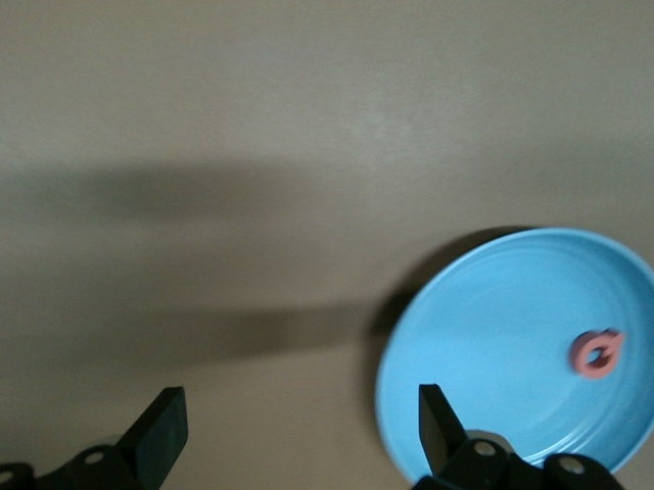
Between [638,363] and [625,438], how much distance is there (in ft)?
0.172

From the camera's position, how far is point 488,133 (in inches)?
9.32

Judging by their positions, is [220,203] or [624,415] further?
[624,415]

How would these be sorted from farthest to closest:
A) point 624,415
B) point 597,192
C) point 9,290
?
point 624,415
point 597,192
point 9,290

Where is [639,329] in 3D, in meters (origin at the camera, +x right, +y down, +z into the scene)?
(0.209, 0.056, 0.263)

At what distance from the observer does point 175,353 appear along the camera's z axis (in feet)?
0.794

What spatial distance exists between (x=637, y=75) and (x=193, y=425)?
0.354 m

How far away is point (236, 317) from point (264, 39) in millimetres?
160

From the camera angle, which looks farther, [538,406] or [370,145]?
[538,406]

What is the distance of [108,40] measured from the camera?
0.203 m

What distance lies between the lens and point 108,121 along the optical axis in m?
0.211

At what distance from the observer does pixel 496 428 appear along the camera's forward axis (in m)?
0.275

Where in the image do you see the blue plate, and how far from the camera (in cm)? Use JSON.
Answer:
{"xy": [522, 346], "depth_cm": 26.6}

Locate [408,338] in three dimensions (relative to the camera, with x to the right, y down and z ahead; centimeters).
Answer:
(4.9, 5.7, 24.5)

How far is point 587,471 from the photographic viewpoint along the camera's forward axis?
9.2 centimetres

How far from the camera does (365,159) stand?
23.1cm

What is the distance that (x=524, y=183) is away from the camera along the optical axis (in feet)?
0.806
